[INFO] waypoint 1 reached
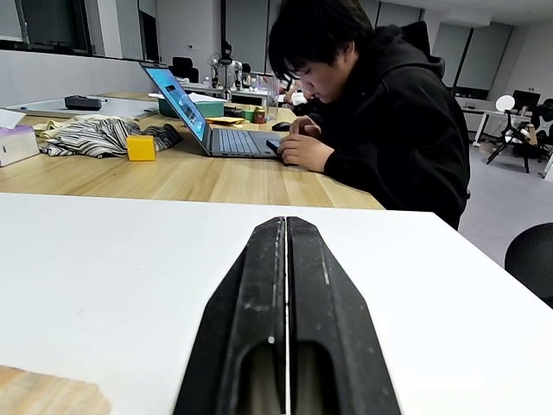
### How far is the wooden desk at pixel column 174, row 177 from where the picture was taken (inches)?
20.7 inches, roughly.

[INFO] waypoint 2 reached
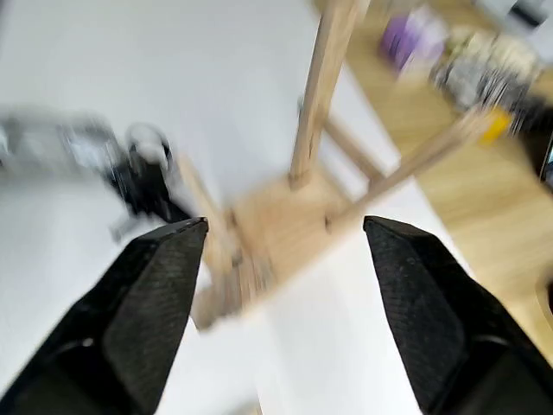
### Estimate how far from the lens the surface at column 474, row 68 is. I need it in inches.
24.7 inches or so.

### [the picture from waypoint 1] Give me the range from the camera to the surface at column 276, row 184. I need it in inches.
21.7 inches.

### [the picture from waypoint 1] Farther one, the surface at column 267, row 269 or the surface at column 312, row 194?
The surface at column 312, row 194 is farther.

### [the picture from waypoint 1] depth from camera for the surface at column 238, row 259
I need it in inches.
Roughly 2.7 inches from the viewpoint.

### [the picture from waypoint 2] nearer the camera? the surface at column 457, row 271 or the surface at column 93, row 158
The surface at column 457, row 271, I think.

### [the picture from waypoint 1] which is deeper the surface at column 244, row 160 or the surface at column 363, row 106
The surface at column 244, row 160 is farther.

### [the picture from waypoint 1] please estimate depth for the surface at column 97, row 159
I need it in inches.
Approximately 22.7 inches.

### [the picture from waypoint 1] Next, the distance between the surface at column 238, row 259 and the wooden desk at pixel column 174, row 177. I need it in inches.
Straight line: 20.0 inches.

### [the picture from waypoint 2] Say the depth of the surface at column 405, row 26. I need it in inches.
The camera is 24.3 inches from the surface at column 405, row 26.

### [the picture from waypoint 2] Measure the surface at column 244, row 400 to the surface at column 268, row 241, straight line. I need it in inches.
It comes to 7.3 inches.

